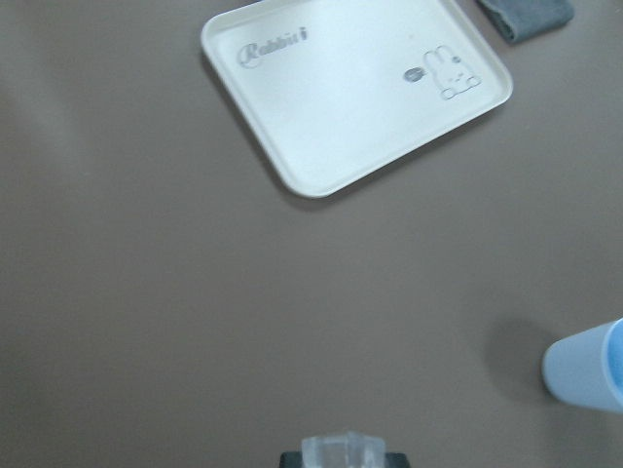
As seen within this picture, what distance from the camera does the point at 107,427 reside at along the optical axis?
1.084 feet

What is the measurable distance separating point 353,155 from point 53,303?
0.969ft

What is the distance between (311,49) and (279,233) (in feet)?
0.702

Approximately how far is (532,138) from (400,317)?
0.275m

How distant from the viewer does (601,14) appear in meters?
0.624

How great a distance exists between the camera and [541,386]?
42.1 cm

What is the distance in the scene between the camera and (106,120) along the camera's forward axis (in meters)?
0.408

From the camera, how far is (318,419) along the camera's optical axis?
0.366 m

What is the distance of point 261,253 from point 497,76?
0.358 meters

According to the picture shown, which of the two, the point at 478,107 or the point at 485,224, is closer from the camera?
the point at 485,224

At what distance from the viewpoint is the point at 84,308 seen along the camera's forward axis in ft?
1.158

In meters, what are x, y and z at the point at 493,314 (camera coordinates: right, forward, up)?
(0.173, 0.434, -0.074)

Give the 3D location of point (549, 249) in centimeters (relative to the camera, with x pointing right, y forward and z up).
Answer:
(24.8, 47.3, -1.3)

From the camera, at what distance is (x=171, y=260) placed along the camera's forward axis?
381 millimetres

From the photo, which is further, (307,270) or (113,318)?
(307,270)

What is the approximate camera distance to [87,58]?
16.70 inches

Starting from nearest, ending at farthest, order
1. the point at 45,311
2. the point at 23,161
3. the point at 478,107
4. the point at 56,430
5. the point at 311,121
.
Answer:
the point at 56,430 → the point at 45,311 → the point at 23,161 → the point at 311,121 → the point at 478,107

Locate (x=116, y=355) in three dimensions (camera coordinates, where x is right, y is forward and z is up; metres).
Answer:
(-0.150, 0.347, -0.091)

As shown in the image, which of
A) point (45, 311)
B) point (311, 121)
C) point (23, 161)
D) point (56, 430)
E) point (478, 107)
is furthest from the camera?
point (478, 107)

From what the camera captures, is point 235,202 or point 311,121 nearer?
point 235,202

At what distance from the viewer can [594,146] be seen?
0.537 meters

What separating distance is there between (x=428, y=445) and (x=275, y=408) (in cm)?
13.3

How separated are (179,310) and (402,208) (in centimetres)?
23.1
